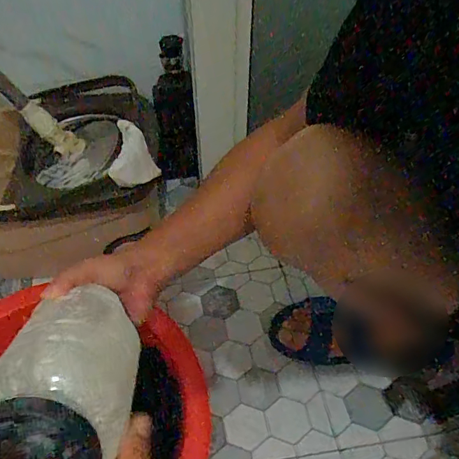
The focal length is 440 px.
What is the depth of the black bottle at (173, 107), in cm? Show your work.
Edge pixels: (167, 35), (180, 178)
Physical size ≈ 25.8 cm
Apparent size = sqrt((180 - 167)^2 + (178 - 35)^2) = 144 px
Depth = focal length * physical size / apparent size = 440 * 25.8 / 144 = 78.8 cm
